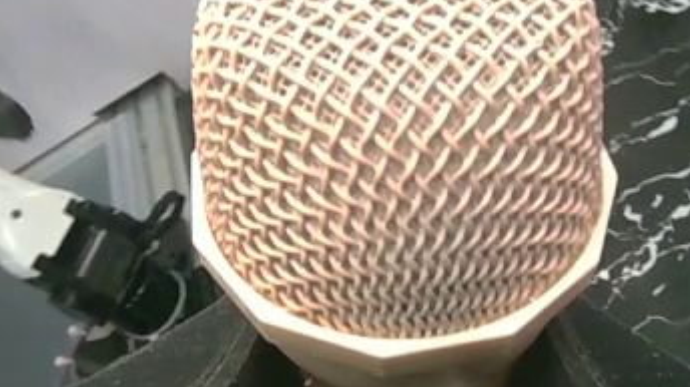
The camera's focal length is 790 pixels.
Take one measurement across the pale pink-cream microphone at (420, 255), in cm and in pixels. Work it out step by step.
Physical size ≈ 4.3 cm
Edge pixels: (201, 255), (598, 255)
Size in pixels = 598 − 201 = 397 px
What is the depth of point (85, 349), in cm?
71.4
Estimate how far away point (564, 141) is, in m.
0.074
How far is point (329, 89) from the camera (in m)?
0.068
